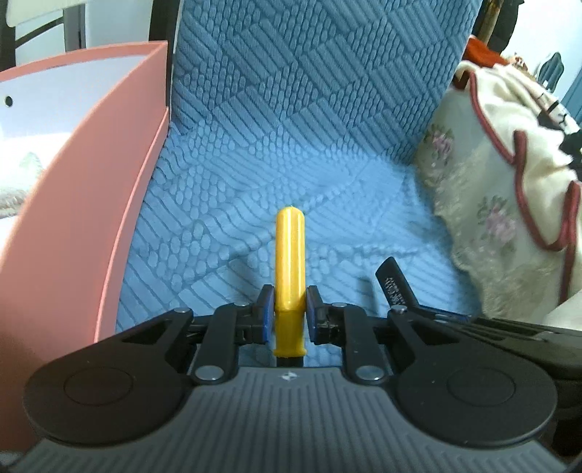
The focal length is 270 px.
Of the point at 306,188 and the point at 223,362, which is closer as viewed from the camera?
the point at 223,362

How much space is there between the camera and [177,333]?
0.08 metres

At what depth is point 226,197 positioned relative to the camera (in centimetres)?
29.1

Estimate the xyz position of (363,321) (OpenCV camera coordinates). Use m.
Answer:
(0.026, 0.030, 0.090)

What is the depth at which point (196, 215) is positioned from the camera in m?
0.28

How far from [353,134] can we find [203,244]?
236 mm

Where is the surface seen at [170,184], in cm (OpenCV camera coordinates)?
(-13.8, -5.7, 29.8)

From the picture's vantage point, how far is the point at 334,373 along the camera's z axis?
0.204 feet

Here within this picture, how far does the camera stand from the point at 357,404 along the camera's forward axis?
51 mm

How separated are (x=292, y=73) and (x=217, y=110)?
112 mm

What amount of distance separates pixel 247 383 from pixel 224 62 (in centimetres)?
33.1

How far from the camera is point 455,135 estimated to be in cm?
33.1

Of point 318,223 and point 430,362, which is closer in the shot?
point 430,362

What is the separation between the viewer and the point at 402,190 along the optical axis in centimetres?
34.5

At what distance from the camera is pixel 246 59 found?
0.27 metres

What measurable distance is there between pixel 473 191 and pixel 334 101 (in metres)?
0.21

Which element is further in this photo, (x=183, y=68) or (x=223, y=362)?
(x=183, y=68)

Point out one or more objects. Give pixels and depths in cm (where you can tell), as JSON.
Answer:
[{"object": "pink box", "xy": [120, 182]}, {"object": "blue cushion", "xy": [327, 174], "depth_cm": 32.5}, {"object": "yellow handle", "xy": [290, 262]}]
